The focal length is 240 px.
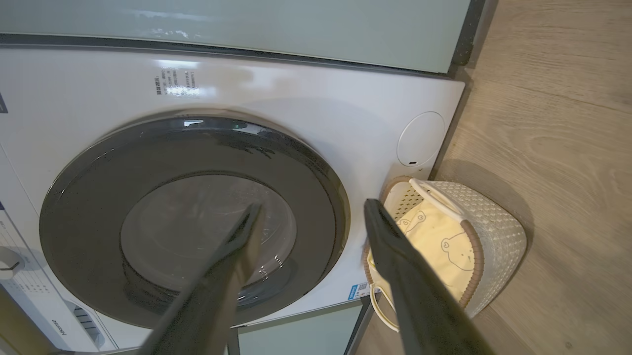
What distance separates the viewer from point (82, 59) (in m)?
0.245

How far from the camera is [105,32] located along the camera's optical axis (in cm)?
24.2

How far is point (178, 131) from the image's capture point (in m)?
0.277

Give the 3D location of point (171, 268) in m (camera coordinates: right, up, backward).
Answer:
(-0.268, -0.169, -0.442)

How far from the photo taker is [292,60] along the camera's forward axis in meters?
0.319

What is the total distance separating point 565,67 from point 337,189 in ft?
1.216

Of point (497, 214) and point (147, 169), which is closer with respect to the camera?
point (147, 169)

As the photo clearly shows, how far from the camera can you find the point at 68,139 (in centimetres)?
27.8

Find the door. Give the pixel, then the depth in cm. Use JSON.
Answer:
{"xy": [147, 162], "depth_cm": 29.8}

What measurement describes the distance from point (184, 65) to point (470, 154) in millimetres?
499

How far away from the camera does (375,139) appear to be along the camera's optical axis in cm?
42.1

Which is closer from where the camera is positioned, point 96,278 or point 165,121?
point 165,121

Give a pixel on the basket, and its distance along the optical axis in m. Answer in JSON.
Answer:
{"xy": [499, 231], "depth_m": 0.331}

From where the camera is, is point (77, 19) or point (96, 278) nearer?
point (77, 19)

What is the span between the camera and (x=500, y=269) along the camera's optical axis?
0.330m

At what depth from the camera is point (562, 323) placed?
32.1 centimetres

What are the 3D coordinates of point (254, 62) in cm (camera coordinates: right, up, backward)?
(-7.6, 14.8, -30.2)

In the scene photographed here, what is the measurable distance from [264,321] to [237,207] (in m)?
0.365

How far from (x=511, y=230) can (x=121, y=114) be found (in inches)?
21.82
